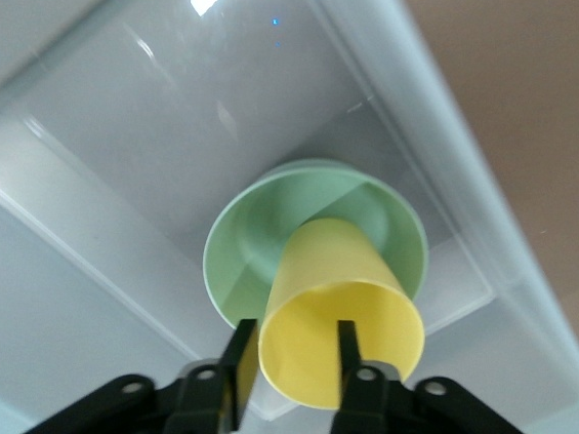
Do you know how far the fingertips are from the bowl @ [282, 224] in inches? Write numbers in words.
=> four inches
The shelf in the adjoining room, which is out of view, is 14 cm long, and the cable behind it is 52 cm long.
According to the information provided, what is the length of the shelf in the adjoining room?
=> The shelf in the adjoining room is 14 cm long.
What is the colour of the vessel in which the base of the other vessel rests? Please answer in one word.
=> Green
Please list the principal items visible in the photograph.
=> Yellow cup, green vessel, translucent container, gripper fingers
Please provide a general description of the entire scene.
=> The photograph looks down into a translucent plastic container holding a pale green, round vessel and a yellow cup. The yellow cup lies tilted with its base inside the green vessel and its opening towards the camera. Two dark gripper fingers extend into view from the bottom edge, and a brown surface is visible at the upper right.
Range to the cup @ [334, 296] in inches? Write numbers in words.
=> ten inches
